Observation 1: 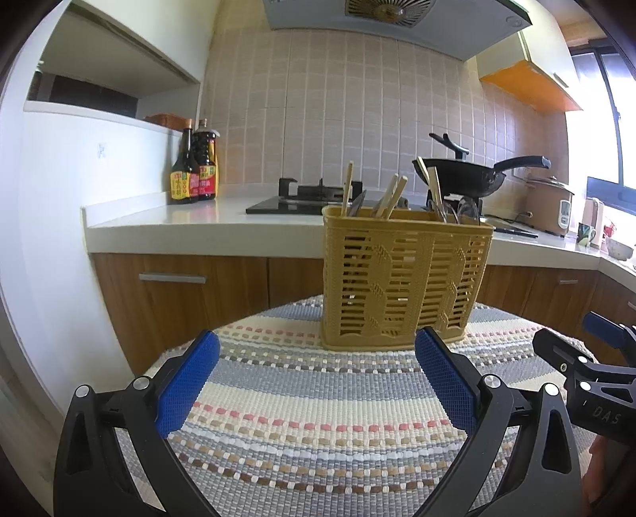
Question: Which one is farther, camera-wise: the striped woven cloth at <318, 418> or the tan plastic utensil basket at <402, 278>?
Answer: The tan plastic utensil basket

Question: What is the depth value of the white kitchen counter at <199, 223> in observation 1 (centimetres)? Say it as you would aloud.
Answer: Thirty-four centimetres

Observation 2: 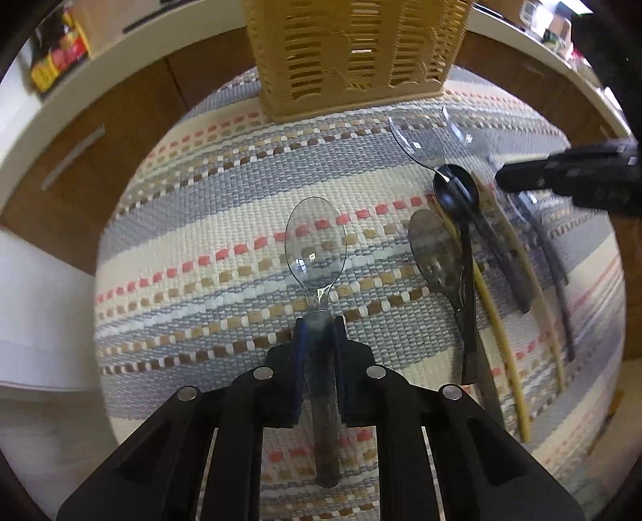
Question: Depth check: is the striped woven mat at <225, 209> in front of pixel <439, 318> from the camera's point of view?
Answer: No

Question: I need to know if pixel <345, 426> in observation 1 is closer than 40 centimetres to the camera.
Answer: Yes

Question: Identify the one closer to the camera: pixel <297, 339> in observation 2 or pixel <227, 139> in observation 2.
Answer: Pixel <297, 339> in observation 2

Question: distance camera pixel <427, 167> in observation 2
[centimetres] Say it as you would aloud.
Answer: Sixteen centimetres

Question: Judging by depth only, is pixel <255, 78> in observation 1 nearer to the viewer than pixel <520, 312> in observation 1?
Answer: No

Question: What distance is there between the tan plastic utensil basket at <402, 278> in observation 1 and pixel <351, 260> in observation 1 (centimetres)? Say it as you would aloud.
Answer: Five centimetres

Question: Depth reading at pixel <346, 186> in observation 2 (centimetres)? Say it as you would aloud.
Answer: Sixteen centimetres

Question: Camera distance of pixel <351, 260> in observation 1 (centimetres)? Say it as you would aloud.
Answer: Twenty-two centimetres

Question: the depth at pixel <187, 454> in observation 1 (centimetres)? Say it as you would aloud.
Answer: Twelve centimetres

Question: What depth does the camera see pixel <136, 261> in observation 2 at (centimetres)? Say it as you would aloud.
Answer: Fourteen centimetres

